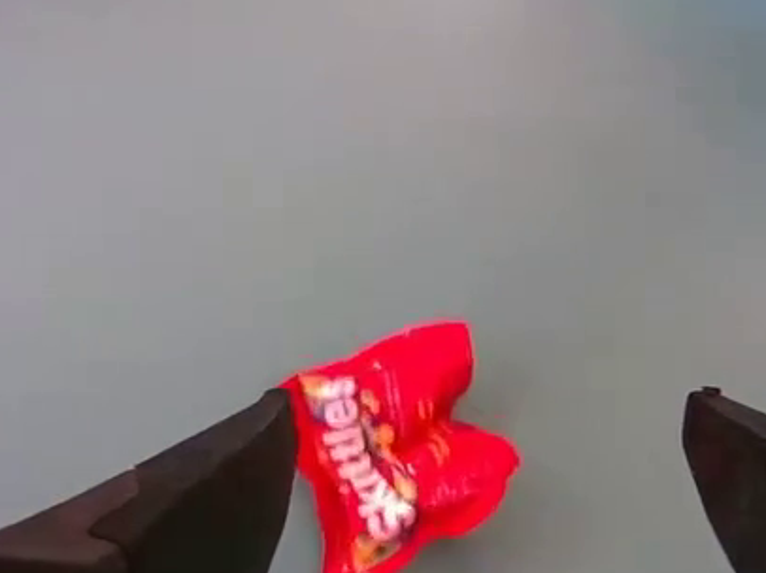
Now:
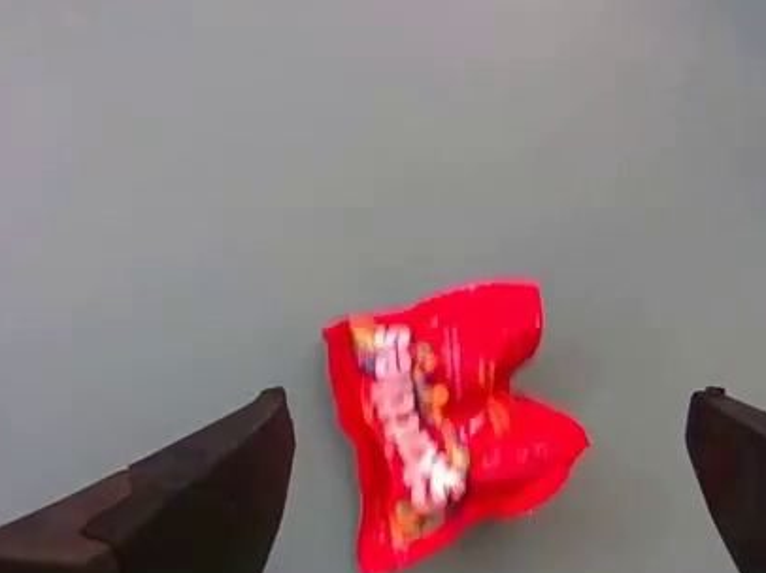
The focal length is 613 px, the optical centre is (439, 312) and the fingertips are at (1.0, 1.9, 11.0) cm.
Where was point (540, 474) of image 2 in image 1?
[479, 495]
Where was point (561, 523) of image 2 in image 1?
[501, 540]
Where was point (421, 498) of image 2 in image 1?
[377, 528]
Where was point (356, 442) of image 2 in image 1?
[314, 483]
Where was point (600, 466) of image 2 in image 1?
[534, 483]
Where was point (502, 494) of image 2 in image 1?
[448, 517]
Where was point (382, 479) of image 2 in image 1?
[340, 515]
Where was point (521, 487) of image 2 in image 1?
[464, 508]
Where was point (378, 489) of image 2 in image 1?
[337, 524]
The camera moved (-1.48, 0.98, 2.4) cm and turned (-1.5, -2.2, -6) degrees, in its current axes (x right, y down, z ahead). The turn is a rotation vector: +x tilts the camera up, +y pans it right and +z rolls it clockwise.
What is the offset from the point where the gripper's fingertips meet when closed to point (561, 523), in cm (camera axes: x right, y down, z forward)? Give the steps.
Same point in image 1: (501, 540)
Lens distortion: small
Without the rotation = (501, 540) rotated by (1.5, 2.2, 6) degrees = (501, 529)
Shift in x = 501 − 561 = -60 px
Pixels from centre = 501 − 439 = 62 px
Depth = (focal length × move right − pixels from centre × move ahead) / shift = (613 × (-1.48) − 62 × 2.4) / (-60) = (-907.24 − 148.8) / (-60) = -1056.04 / (-60) = 17.6 cm
Right of the camera = (x − centre x) × depth / focal length = (561 − 439) × 17.6 / 613 = 3.5 cm
Down from the camera = (y − centre y) × depth / focal length = (523 − 312) × 17.6 / 613 = 6.1 cm
From the fingertips = (right, down, depth) − fingertips = (3.5, 6.1, 17.6) − (1.0, 1.9, 11.0) = (2.5, 4.2, 6.6) cm
Between the fingers? no
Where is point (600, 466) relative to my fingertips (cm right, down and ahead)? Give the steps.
Same point in image 1: (534, 483)
Lens distortion: small
Without the rotation = (534, 483) rotated by (1.5, 2.2, 6) degrees = (540, 477)
Shift in x = 540 − 600 = -60 px
Pixels from centre = 540 − 439 = 101 px
Depth = (focal length × move right − pixels from centre × move ahead) / shift = (613 × (-1.48) − 101 × 2.4) / (-60) = (-907.24 − 242.4) / (-60) = -1149.64 / (-60) = 19.2 cm
Right of the camera = (x − centre x) × depth / focal length = (600 − 439) × 19.2 / 613 = 5.0 cm
Down from the camera = (y − centre y) × depth / focal length = (466 − 312) × 19.2 / 613 = 4.8 cm
From the fingertips = (right, down, depth) − fingertips = (5.0, 4.8, 19.2) − (1.0, 1.9, 11.0) = (4.0, 2.9, 8.2) cm
Between the fingers? no
